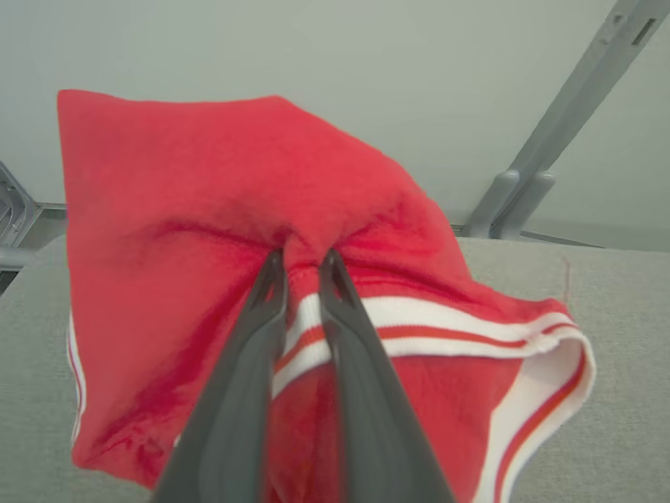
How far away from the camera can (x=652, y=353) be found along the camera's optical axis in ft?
1.047

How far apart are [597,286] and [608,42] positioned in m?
0.327

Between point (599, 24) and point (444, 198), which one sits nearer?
point (599, 24)

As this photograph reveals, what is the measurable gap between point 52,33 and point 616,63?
759 mm

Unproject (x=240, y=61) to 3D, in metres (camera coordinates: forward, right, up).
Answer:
(0.442, -0.128, 0.261)

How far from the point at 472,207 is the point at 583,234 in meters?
0.273

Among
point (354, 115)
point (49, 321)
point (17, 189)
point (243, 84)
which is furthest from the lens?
point (17, 189)

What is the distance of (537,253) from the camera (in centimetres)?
39.3

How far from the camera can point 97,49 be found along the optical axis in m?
0.415

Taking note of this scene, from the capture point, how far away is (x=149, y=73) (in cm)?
44.6

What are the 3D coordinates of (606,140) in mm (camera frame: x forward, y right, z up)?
(579, 432, 178)

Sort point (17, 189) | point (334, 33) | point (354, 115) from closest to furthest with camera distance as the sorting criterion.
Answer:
point (334, 33) → point (354, 115) → point (17, 189)

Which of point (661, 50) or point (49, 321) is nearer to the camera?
point (49, 321)

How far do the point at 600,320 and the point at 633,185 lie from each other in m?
0.471

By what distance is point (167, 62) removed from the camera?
0.437 m

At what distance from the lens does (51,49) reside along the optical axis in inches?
16.03

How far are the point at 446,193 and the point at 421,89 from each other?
227 mm

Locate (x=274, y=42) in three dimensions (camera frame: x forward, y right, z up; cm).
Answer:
(42.7, -7.8, 27.3)

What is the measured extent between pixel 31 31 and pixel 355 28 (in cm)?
43.5

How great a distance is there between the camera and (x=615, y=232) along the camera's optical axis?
2.518 feet

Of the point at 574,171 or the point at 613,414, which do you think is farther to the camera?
the point at 574,171

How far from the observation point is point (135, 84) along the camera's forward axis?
0.458 m

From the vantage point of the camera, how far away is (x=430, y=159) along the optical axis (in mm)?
596
